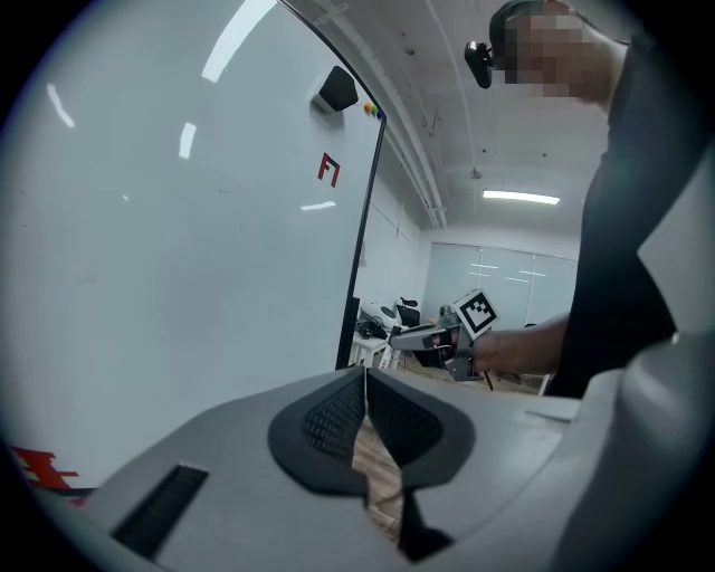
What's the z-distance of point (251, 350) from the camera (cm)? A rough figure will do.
Estimated at 22 centimetres.
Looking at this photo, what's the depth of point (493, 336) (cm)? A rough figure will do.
Roughly 25 centimetres from the viewpoint.
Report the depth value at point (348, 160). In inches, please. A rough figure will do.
It's roughly 13 inches from the lens.
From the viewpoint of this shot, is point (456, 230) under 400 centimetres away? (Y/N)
Y
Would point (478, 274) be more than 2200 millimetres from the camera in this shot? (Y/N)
Y
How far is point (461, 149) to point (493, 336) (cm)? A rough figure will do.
Straight line: 309 centimetres.
